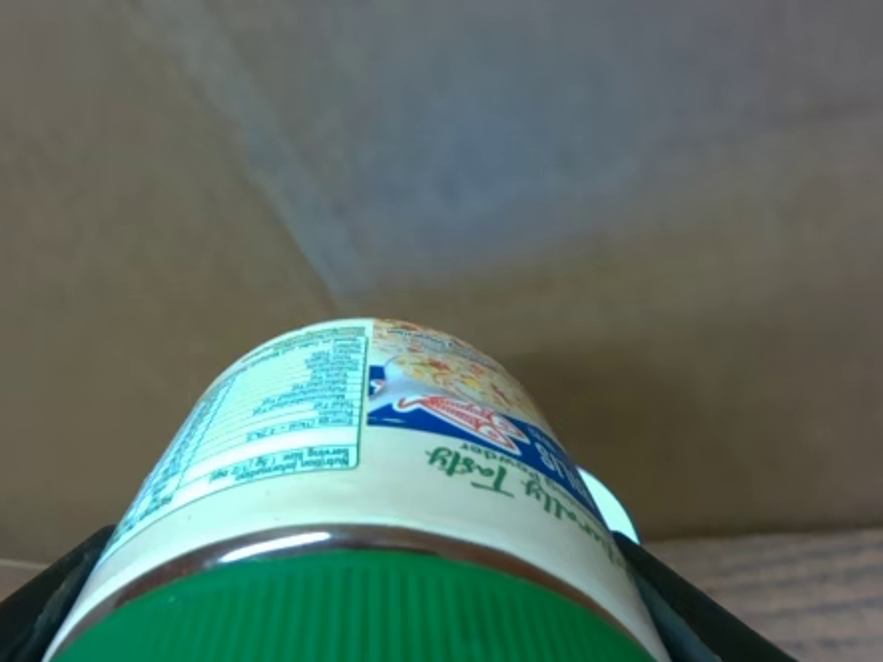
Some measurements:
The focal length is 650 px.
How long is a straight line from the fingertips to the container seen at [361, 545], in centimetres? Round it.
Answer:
From the end effector fingertips to the container seen at [361, 545] it is 4 cm.
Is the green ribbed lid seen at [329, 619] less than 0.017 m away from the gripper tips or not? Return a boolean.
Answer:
false
